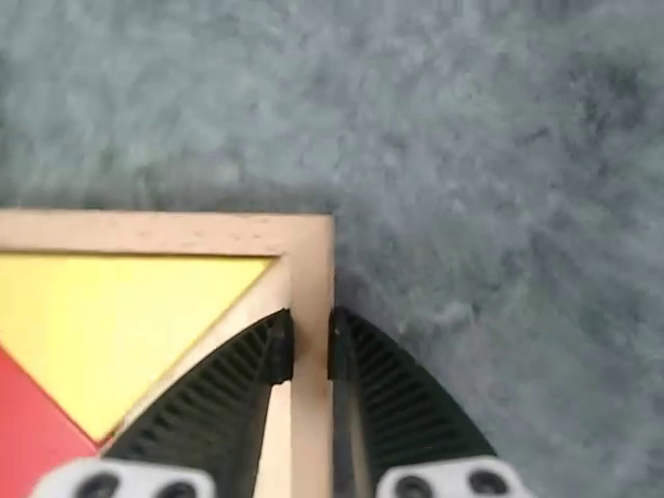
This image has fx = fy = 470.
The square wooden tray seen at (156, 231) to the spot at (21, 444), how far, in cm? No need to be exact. 8 cm.
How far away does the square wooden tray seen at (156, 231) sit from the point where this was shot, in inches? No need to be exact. 5 in.
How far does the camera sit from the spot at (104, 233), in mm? 124 mm.
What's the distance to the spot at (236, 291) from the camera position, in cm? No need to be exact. 13 cm.
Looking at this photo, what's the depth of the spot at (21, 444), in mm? 136 mm.
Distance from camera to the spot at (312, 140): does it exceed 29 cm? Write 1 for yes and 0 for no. 0
